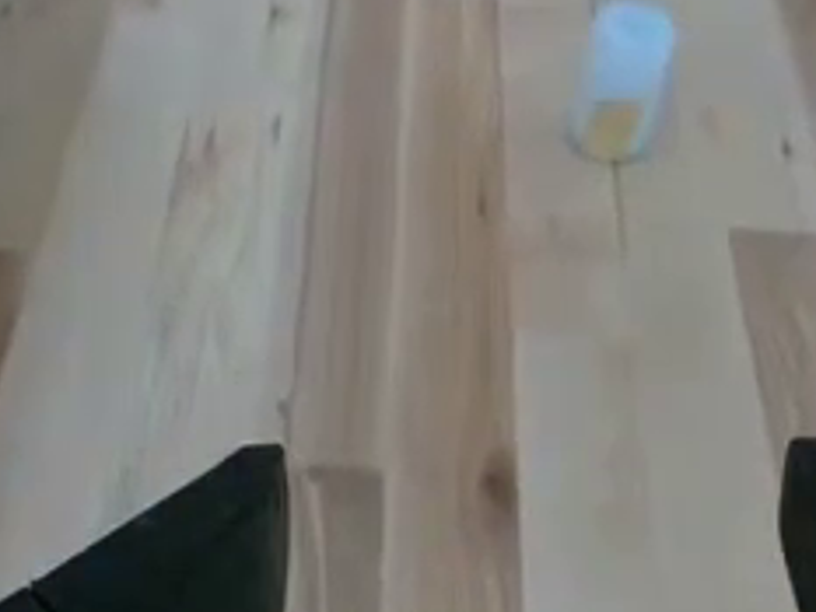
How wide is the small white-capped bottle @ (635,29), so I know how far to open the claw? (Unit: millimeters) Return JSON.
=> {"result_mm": 32}
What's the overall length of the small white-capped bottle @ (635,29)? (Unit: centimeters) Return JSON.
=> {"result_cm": 6.4}
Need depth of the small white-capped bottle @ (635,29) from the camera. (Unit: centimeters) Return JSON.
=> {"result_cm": 42.7}
